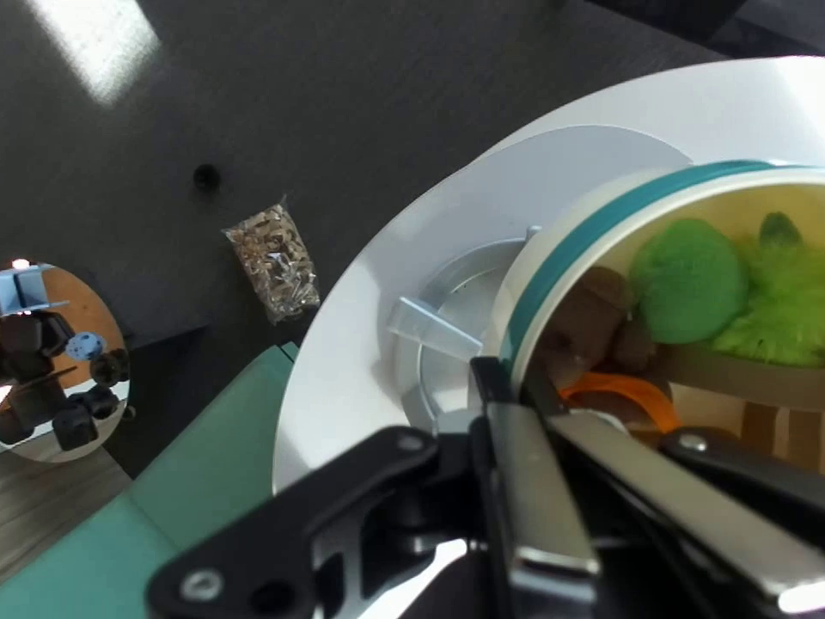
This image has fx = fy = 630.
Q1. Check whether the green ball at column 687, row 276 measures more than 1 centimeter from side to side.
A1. yes

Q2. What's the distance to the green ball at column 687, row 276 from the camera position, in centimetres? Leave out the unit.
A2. 17.7

